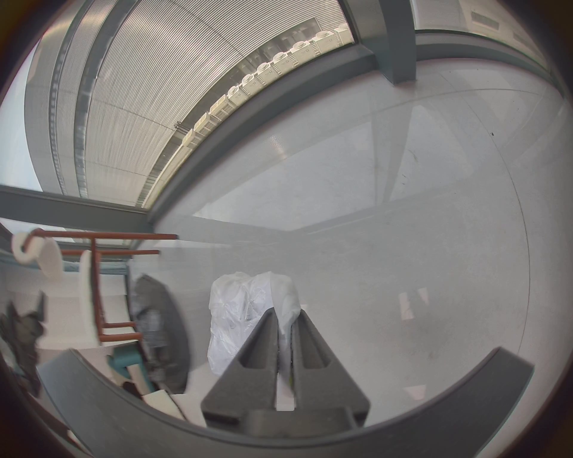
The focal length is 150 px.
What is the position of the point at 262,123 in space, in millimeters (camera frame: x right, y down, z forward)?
(-68, -308, 395)

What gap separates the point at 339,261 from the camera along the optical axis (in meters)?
0.268

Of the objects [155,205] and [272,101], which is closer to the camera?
[272,101]

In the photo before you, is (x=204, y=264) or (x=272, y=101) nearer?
(x=272, y=101)

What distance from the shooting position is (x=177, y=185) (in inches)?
23.41

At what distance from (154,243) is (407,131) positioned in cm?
130.7

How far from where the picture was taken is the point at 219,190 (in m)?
0.476

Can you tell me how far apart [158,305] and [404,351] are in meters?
0.437

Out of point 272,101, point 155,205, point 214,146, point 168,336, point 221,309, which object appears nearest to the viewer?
point 221,309

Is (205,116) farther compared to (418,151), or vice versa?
(205,116)

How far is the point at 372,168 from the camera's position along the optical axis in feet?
0.807

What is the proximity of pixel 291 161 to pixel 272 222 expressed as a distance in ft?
0.480

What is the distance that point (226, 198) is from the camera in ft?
1.478

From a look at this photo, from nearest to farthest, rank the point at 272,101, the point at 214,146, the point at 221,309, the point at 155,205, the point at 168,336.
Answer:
the point at 221,309 < the point at 168,336 < the point at 272,101 < the point at 214,146 < the point at 155,205

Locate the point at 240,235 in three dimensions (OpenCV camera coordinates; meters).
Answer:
(-0.122, 0.015, 0.405)

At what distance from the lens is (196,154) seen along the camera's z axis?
50.9 centimetres

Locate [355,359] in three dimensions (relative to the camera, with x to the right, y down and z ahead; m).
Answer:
(0.133, 0.248, 0.230)

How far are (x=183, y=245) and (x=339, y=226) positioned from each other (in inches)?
24.71

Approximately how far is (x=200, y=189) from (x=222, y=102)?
0.321 metres

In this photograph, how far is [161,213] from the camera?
0.786 meters

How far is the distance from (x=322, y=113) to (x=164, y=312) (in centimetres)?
51.5

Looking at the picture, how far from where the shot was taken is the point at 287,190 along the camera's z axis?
33.8 cm

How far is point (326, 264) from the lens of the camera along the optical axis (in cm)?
28.0
